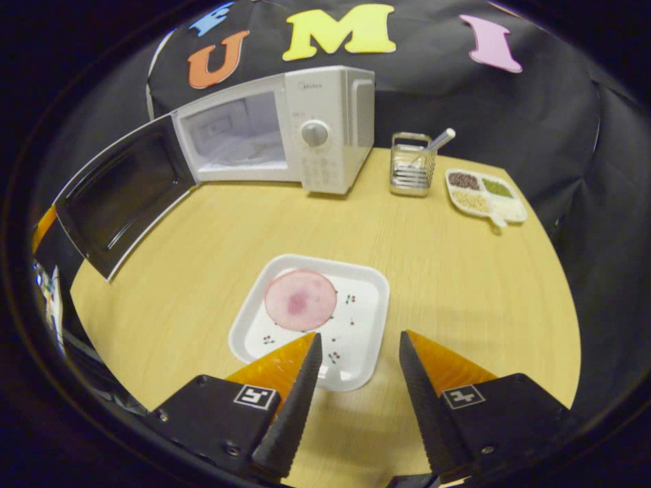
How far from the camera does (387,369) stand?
16.9 cm

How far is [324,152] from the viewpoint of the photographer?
0.309 meters

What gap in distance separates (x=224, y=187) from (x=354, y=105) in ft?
1.124

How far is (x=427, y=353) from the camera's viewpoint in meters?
0.102

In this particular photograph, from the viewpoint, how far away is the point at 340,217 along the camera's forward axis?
33.6cm

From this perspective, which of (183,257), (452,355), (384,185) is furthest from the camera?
(384,185)

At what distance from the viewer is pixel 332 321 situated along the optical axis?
21.3 cm

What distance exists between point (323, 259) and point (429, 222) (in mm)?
176

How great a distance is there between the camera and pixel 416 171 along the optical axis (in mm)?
364

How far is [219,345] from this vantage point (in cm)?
20.2

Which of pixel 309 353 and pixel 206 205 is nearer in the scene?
pixel 309 353

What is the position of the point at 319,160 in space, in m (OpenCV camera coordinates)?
(-0.012, -0.146, 0.324)

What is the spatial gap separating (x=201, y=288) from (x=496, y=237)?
43.8cm

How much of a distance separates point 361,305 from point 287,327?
0.266ft

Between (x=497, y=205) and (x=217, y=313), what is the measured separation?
1.542 feet

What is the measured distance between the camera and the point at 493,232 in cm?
27.4

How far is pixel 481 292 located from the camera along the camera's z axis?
0.682 ft

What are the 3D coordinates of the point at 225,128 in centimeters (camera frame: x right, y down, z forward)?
(-23.5, -29.3, 40.1)

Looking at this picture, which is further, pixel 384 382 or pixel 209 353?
pixel 209 353

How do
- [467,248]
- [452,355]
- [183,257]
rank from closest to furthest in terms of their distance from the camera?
[452,355] → [467,248] → [183,257]

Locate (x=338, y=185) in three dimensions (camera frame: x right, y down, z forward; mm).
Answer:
(19, -109, 348)

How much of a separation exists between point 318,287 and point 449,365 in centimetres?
17.1

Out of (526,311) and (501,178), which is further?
(501,178)
